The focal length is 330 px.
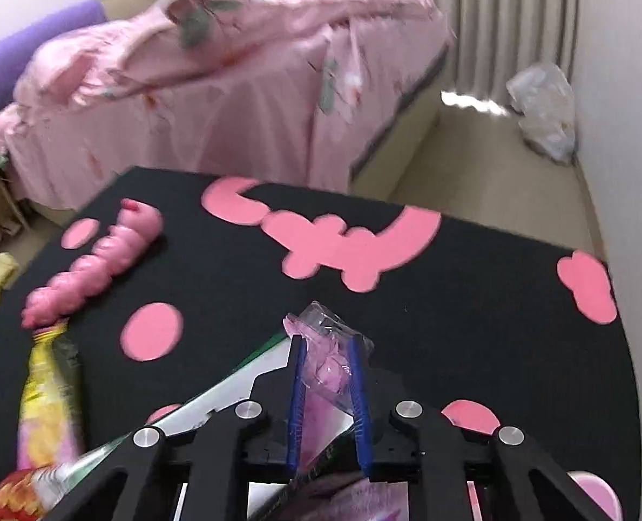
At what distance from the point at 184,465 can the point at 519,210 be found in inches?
47.51

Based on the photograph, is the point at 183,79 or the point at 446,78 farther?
the point at 446,78

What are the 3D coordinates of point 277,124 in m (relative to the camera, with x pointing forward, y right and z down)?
(0.390, -0.055, -0.169)

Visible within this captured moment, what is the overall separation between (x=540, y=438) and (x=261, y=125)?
409 mm

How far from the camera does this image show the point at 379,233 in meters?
0.257

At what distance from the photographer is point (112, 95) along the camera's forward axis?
41.1 centimetres

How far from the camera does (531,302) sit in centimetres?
20.6

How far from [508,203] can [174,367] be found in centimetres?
116.8

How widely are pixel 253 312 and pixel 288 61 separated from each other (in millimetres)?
326

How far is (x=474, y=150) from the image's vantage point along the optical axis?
4.280 ft

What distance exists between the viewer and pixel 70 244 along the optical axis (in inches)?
10.27

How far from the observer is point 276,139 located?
0.399m

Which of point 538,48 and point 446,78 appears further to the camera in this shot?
point 446,78

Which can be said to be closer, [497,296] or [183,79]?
[497,296]

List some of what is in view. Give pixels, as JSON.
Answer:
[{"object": "clear pink plastic wrapper", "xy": [325, 360]}]

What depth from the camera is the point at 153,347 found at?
0.189 metres

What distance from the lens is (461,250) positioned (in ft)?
0.798

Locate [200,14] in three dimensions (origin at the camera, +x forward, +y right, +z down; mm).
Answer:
(251, -121, -247)
